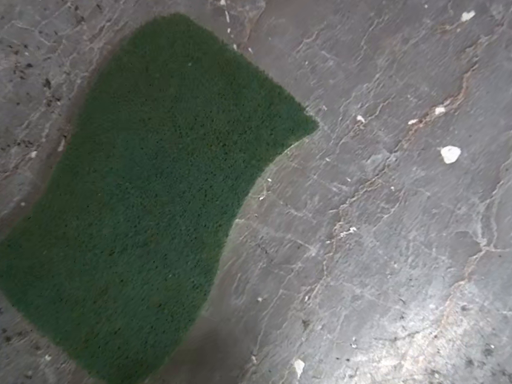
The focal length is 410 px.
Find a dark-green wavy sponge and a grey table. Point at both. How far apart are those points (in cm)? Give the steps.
Dark-green wavy sponge: at (150, 195), depth ≈ 13.7 cm
Grey table: at (497, 259), depth ≈ 15.5 cm
Offset in the image plane ≈ 13.2 cm
Depth offset = 15.5 − 13.7 = 1.8 cm
Straight-line distance = √(offset in the image plane² + depth offset²) = √(13.2² + 1.8²) = 13.3 cm
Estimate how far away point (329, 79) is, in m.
0.16
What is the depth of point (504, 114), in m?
0.16
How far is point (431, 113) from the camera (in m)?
0.16
